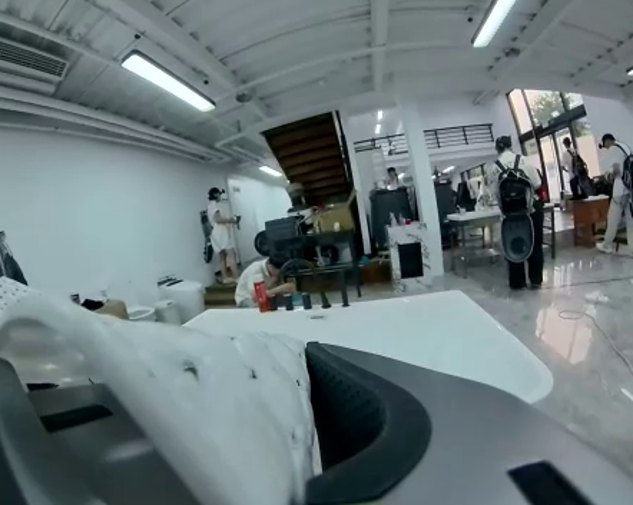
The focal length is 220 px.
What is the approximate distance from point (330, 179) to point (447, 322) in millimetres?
3893

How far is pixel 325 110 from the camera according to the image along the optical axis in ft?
9.077

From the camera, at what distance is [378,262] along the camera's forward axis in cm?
289.4

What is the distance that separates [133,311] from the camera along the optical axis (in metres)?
1.838

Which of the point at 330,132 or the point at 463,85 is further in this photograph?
the point at 330,132

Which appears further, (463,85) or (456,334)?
(463,85)

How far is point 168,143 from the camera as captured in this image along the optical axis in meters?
2.395

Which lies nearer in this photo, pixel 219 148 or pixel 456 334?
pixel 456 334

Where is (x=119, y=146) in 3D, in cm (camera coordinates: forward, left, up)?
(195.8, 248.7, 129.5)

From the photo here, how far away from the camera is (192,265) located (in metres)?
3.204

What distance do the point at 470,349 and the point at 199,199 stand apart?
4.020 metres

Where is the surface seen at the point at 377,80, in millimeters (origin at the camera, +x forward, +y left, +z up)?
(2206, -783, 2140)

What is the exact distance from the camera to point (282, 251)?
269.0 cm

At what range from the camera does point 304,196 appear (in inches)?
164.86

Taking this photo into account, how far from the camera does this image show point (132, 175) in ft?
7.177

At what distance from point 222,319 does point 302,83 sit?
111.74 inches

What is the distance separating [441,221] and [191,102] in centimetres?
344.8

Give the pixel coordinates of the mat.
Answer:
(186,419)
